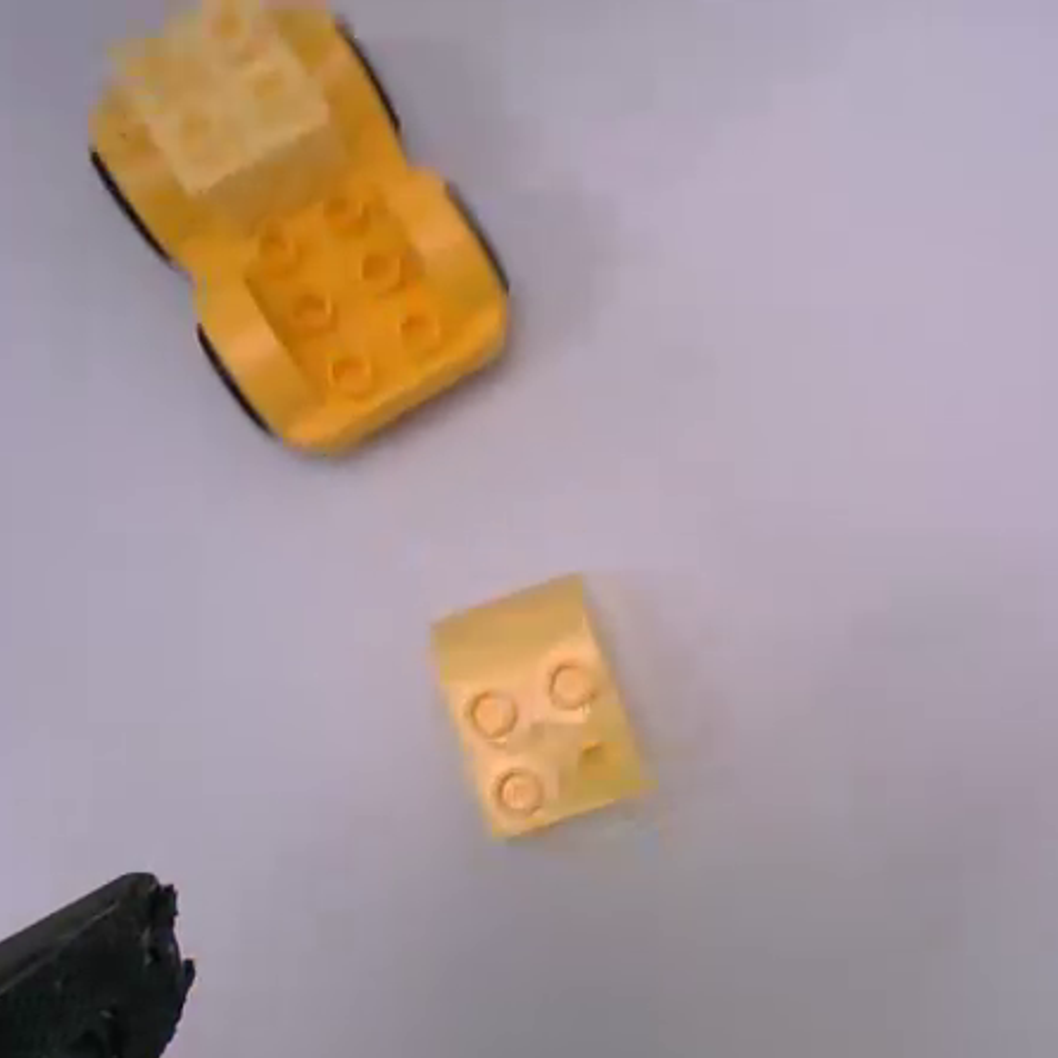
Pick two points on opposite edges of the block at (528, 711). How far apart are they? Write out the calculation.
True span ≈ 3.0 cm
Endpoints: (460, 734), (616, 682)
Span in the image = √((616 - 460)² + (734 - 682)²) = 164 px
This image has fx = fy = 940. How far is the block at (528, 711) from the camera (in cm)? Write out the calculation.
Depth = focal length × true span / span in the image = 940 × 3.0 / 164 = 17.2 cm
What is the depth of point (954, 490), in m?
0.202
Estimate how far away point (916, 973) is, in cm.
18.6
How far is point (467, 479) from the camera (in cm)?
20.3
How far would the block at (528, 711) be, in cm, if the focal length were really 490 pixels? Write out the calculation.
Depth = focal length × true span / span in the image = 490 × 3.0 / 164 = 9.0 cm
